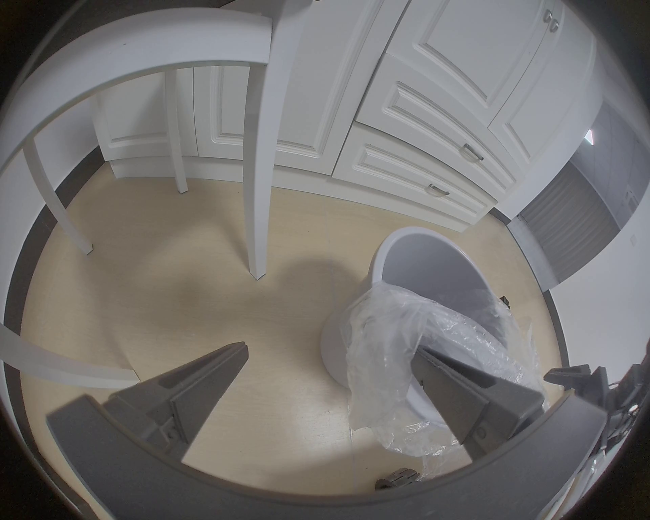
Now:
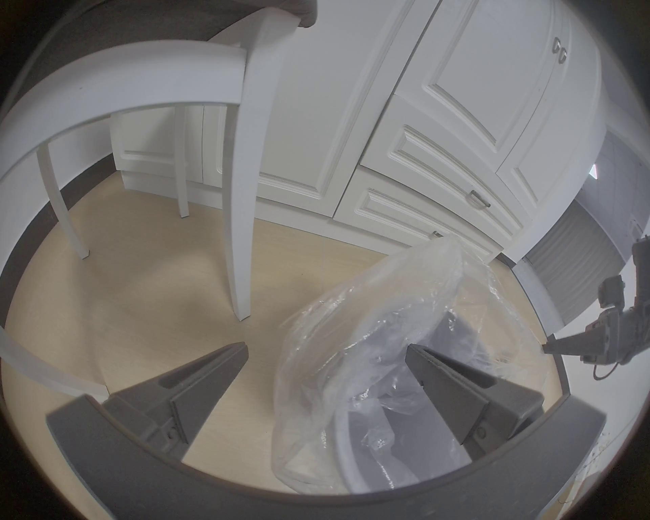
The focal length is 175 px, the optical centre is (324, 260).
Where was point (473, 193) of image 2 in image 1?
[467, 147]
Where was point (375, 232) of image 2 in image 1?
[373, 187]
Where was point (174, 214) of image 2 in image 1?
[172, 191]
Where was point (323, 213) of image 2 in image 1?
[322, 172]
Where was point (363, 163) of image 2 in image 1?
[358, 119]
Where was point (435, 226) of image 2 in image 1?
[431, 179]
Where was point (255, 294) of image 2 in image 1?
[267, 253]
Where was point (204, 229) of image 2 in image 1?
[206, 201]
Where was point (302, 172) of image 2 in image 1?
[299, 133]
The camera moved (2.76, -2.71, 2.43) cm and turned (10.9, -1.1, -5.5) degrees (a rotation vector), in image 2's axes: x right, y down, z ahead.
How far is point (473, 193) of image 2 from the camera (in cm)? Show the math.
In image 1: (467, 147)
Lens distortion: too large to triangulate
Estimated depth ≈ 41.0 cm
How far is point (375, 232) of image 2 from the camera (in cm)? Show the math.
In image 1: (373, 187)
Lens distortion: small
Corrected for the turn = (373, 187) rotated by (-10.9, 1.1, 5.5) degrees = (379, 228)
Parallax in x = 379 - 375 = 4 px, too small to triangulate
Estimated depth ≈ 55.8 cm
